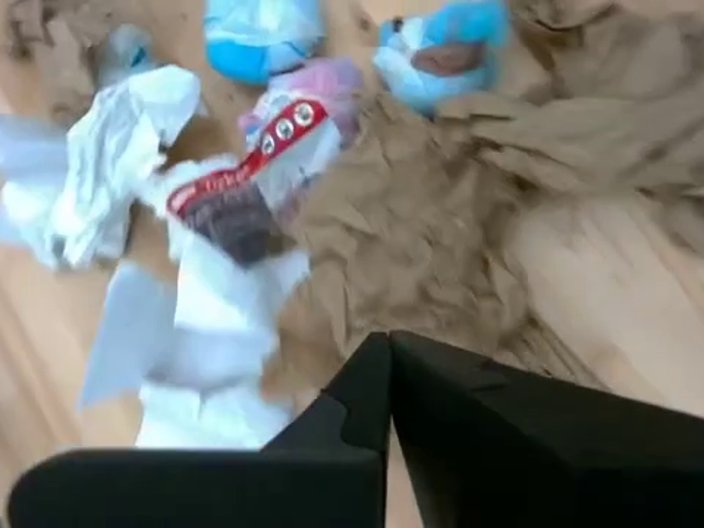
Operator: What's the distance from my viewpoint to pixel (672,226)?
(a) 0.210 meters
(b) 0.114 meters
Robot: a
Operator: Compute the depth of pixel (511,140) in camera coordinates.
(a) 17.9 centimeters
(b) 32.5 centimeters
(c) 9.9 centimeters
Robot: a
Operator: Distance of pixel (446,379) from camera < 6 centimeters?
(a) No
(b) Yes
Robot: a
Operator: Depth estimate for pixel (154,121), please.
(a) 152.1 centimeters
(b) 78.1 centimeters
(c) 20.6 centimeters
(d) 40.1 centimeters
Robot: c
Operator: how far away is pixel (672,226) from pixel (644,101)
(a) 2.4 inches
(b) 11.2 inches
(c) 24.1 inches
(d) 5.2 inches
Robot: a
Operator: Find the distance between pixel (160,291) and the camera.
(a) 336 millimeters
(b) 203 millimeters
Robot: b
